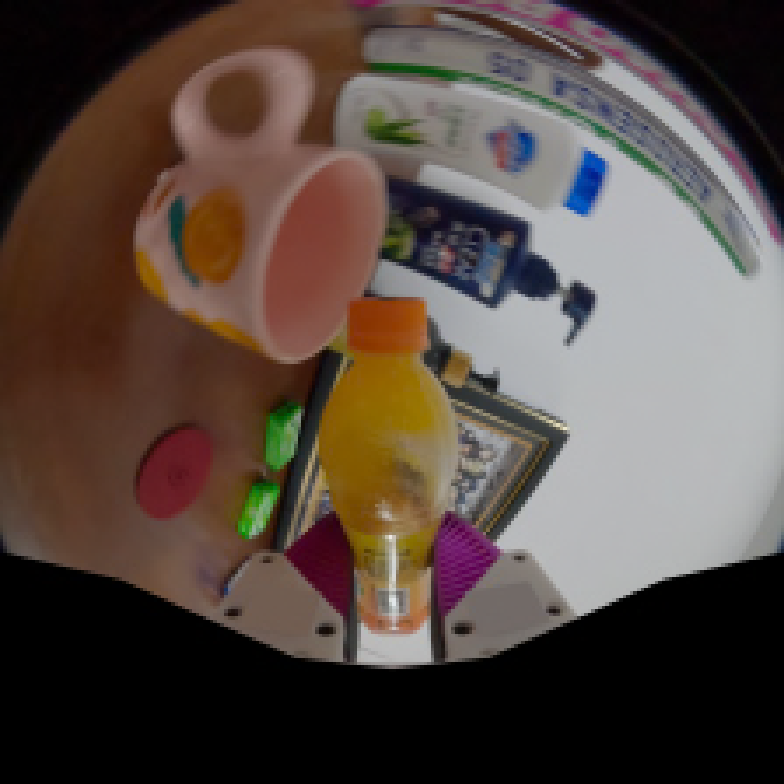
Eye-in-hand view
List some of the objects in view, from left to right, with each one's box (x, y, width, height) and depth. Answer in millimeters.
pink mug: [133, 49, 252, 315]; 71 mm
red round disc: [136, 427, 78, 91]; 190 mm
green wrapped candy: [238, 483, 42, 56]; 347 mm
green wrapped candy: [266, 402, 38, 70]; 323 mm
framed picture: [276, 350, 294, 203]; 417 mm
dark blue pump bottle: [382, 178, 213, 165]; 198 mm

